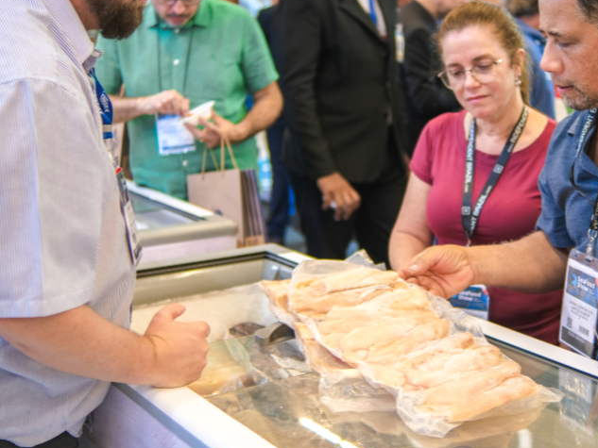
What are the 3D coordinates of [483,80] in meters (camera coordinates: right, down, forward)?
(0.58, -0.45, 2.34)

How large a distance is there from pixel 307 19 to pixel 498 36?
1.39 metres

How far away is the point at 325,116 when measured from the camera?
376 cm

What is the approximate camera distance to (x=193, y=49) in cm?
328

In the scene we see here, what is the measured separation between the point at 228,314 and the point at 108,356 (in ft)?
2.42

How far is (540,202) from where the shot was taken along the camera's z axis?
225 cm

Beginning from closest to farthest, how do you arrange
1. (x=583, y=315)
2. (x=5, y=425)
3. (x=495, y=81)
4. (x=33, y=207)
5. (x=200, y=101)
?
(x=33, y=207), (x=5, y=425), (x=583, y=315), (x=495, y=81), (x=200, y=101)

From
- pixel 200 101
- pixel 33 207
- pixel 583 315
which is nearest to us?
pixel 33 207

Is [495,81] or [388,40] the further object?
[388,40]

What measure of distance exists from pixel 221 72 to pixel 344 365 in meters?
2.14

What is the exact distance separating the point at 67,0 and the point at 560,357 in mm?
1106

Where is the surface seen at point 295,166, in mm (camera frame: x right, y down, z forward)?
(-17, -290, 3857)

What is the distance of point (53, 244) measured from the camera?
113 centimetres

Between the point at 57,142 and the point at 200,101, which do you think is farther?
the point at 200,101

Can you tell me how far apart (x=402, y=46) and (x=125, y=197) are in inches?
131

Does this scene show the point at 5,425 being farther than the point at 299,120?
No

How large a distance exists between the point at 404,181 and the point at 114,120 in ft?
4.81

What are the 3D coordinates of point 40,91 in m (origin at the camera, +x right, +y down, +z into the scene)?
(-0.37, -0.19, 1.12)

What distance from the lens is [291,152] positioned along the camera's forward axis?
387cm

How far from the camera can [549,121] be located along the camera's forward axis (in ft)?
7.88

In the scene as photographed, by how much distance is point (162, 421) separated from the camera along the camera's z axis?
1.28 metres

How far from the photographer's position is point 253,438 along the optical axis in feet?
3.71

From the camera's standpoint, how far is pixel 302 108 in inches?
144
